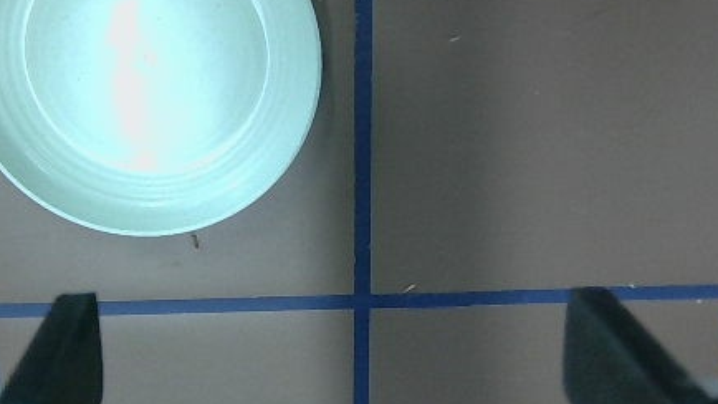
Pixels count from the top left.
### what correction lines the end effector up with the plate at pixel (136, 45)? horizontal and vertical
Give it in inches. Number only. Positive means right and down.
[-3.8, -0.9]

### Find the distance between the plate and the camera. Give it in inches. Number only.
16.9

